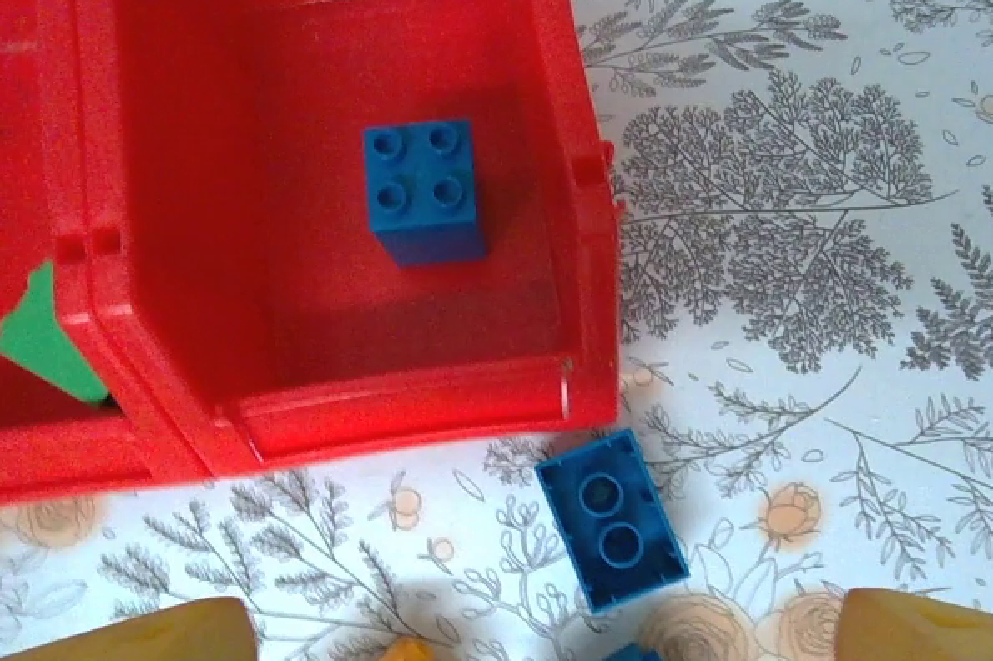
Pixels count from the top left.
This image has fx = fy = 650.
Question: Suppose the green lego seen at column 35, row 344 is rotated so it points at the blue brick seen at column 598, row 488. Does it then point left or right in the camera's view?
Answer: Right

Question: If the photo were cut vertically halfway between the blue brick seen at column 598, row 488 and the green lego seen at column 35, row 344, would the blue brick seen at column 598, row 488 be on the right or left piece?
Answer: Right

